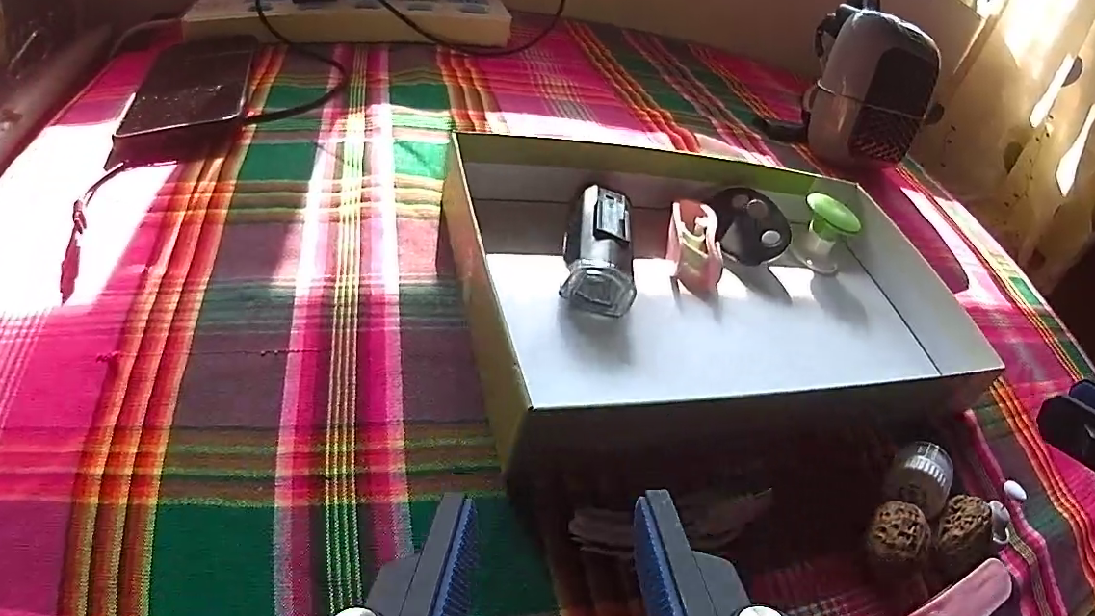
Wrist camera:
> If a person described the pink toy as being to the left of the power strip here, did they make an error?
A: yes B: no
A
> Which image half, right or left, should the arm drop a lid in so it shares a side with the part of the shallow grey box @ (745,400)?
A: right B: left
A
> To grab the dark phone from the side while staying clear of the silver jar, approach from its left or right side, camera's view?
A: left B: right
A
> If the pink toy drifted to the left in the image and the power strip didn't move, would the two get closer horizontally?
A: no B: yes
B
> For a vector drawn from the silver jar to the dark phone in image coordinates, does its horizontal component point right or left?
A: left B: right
A
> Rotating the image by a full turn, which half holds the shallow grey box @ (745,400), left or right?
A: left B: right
B
